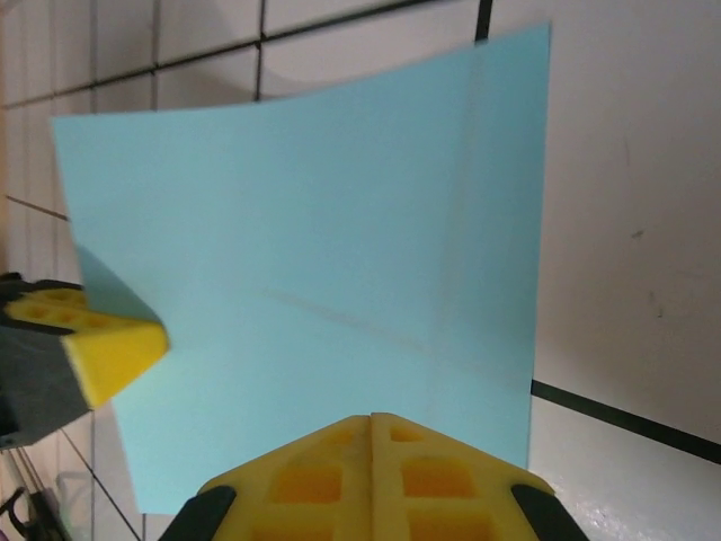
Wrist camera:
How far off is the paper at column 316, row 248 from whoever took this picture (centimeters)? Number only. 16.3
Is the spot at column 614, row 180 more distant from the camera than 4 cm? yes
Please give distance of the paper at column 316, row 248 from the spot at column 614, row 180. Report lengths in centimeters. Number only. 9.8
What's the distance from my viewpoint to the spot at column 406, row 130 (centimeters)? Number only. 13.3
